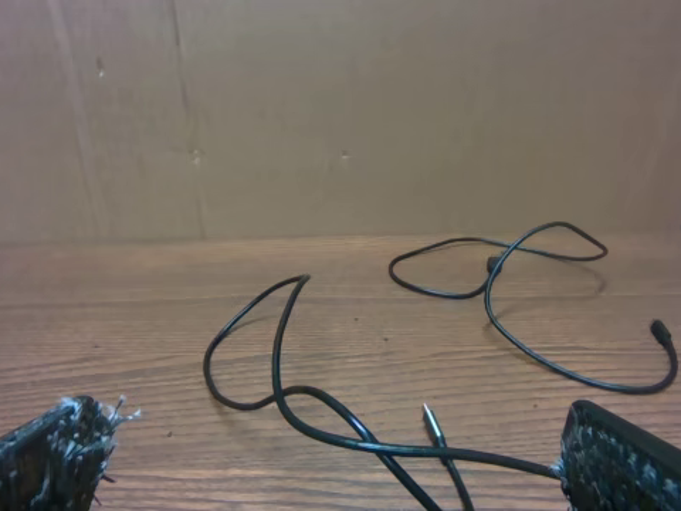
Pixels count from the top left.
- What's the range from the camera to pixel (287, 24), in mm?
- About 529 millimeters
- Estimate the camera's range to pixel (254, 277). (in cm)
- About 53.8 centimeters
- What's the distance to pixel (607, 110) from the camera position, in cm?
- About 57.1 centimeters
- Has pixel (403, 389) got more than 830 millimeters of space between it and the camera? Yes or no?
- No
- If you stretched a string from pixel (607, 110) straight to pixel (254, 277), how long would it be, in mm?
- About 483 millimeters
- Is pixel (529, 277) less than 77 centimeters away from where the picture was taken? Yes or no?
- Yes
